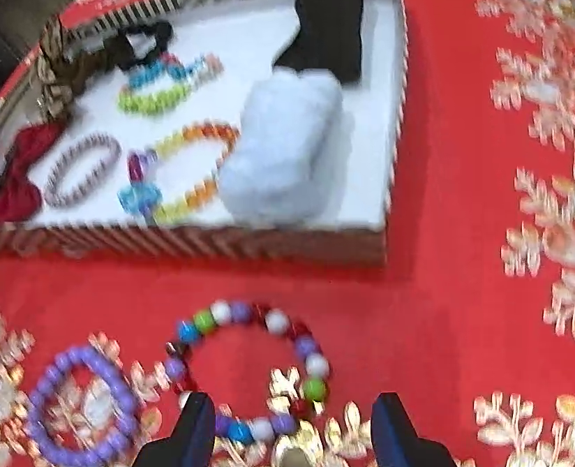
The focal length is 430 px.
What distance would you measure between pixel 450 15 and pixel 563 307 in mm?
229

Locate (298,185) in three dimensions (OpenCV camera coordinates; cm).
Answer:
(0.4, -2.0, 17.7)

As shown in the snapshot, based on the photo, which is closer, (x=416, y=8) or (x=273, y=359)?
(x=273, y=359)

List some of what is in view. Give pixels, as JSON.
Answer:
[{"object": "multicoloured bead bracelet", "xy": [248, 372]}, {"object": "purple bead bracelet", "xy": [83, 415]}]

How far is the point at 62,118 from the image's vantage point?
302 mm

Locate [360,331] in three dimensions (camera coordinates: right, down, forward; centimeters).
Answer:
(3.1, 4.1, 17.6)

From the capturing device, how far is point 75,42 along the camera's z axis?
1.187 feet

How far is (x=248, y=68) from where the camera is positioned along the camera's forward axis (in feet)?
0.924

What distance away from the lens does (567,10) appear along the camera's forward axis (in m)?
0.261

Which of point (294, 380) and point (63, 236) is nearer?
point (294, 380)

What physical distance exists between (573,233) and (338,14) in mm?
185

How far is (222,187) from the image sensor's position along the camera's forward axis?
0.658 feet

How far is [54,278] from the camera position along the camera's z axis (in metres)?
0.236

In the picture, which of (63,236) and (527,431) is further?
(63,236)

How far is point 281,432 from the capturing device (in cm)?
15.7

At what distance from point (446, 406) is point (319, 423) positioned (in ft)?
0.171

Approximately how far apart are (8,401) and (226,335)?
0.147m

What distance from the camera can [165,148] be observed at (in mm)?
254
